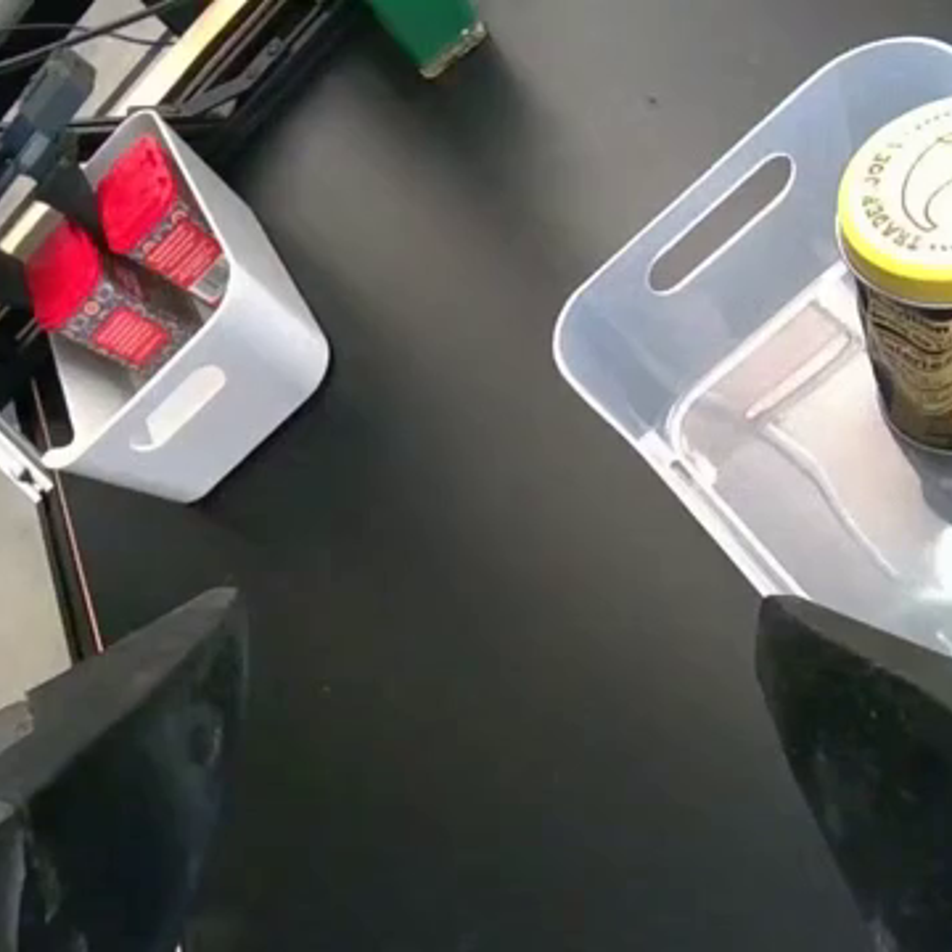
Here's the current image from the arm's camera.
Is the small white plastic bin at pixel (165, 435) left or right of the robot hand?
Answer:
Left.
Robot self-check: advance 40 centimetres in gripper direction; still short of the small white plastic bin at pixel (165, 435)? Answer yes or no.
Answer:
No.
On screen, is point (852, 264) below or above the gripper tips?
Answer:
Above.
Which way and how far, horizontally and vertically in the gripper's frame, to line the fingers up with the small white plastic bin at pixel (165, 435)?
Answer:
13.6 centimetres left, then 6.7 centimetres down.
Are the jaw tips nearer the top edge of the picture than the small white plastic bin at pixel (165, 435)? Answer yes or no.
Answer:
No.
